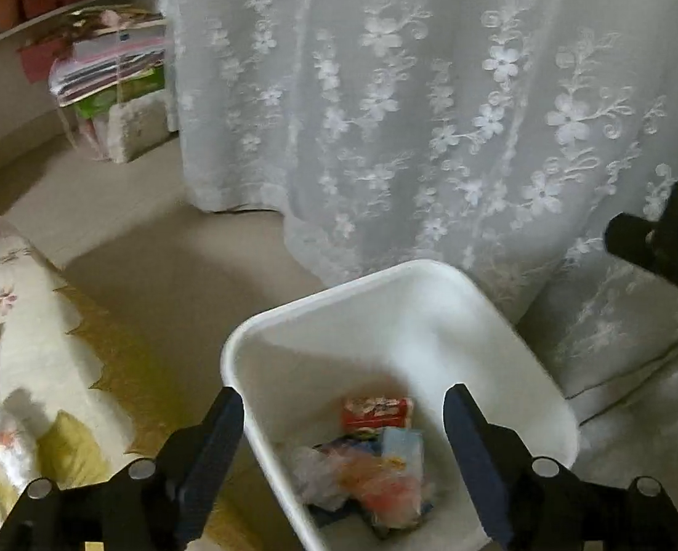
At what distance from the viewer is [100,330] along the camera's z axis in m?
0.306

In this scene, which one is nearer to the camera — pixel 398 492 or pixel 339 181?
pixel 398 492

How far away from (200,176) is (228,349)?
492 millimetres

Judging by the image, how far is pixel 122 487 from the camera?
6.5 centimetres

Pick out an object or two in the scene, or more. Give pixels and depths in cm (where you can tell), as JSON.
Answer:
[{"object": "white lace curtain", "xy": [475, 76]}, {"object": "white square trash bin", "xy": [499, 335], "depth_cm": 30.1}, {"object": "red packet", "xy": [374, 412], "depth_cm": 44.2}, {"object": "crumpled white tissue", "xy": [3, 434]}]

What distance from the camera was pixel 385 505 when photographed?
367mm

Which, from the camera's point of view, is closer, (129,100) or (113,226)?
(113,226)

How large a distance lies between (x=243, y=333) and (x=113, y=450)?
13.0 cm

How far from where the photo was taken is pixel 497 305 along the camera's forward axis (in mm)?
375

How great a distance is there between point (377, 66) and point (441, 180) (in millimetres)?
179

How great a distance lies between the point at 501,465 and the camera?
0.076m

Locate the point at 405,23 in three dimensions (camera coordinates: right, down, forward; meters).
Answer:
(0.061, -0.238, 0.296)

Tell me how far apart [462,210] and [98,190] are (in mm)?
822

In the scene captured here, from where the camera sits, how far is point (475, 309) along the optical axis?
1.055ft

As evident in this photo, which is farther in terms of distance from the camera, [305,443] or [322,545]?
[305,443]

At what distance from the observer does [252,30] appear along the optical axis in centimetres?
46.3

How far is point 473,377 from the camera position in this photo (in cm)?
35.0

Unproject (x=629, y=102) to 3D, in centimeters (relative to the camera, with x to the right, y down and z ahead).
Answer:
(20.7, -12.9, 19.2)
